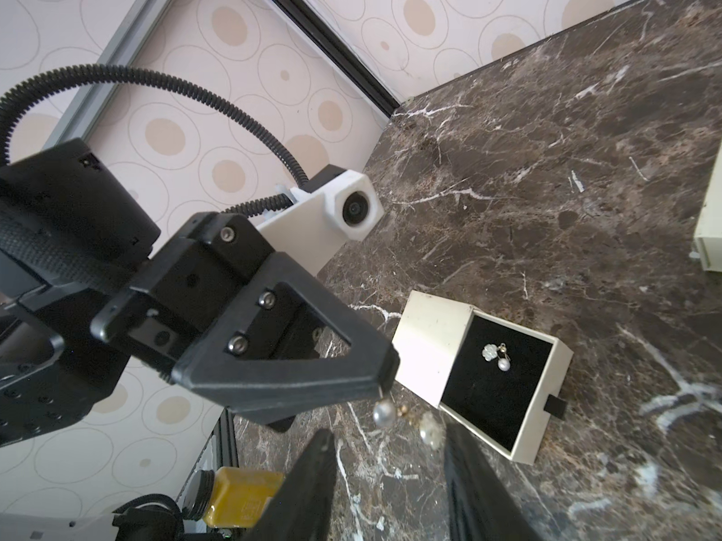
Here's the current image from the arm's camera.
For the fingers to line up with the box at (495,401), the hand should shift 7.2 centimeters to the right.
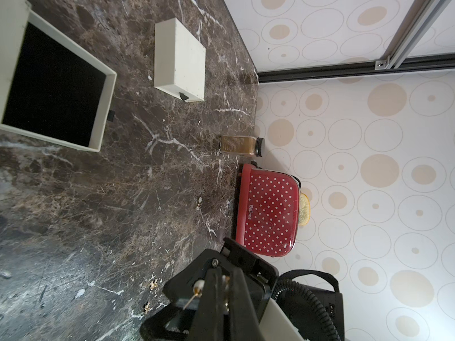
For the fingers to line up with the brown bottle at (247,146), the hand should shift 5.8 centimeters to the right.
